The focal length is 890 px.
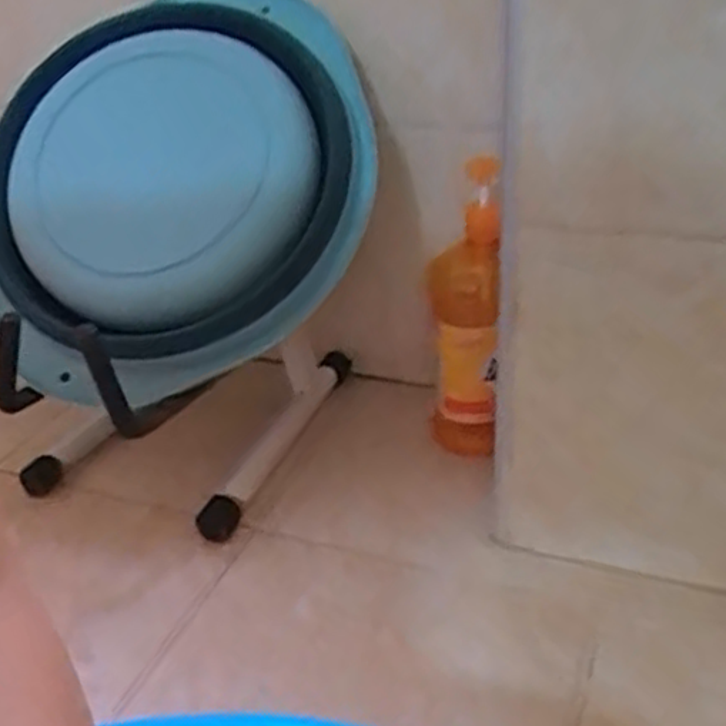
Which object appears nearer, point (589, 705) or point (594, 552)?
point (589, 705)

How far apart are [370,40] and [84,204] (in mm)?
310

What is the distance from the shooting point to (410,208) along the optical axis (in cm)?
87.1

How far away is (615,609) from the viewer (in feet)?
2.218

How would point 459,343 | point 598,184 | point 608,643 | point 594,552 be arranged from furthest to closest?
point 459,343
point 594,552
point 608,643
point 598,184

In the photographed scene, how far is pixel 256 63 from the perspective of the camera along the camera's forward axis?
0.766 m

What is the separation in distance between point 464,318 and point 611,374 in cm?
17.9

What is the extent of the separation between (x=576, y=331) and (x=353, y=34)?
401mm

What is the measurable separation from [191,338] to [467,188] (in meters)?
0.276

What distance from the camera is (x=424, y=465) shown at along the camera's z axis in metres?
0.881

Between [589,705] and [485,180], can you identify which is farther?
[485,180]

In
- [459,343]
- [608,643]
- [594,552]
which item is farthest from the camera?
[459,343]

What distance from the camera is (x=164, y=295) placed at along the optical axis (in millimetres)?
736

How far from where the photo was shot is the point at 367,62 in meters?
0.856

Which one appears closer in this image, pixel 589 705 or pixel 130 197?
pixel 589 705

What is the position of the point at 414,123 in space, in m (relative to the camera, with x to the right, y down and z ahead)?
(0.048, -0.226, 0.836)

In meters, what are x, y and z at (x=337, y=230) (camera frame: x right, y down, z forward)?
(-0.021, -0.109, 0.730)

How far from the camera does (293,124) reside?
0.741 metres

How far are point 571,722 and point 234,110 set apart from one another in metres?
0.541

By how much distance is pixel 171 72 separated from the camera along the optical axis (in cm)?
78.0

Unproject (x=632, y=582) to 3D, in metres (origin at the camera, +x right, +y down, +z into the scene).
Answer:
(0.209, 0.171, 0.698)

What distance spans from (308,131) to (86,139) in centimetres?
20.4

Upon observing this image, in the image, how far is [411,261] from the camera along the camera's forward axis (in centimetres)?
88.7
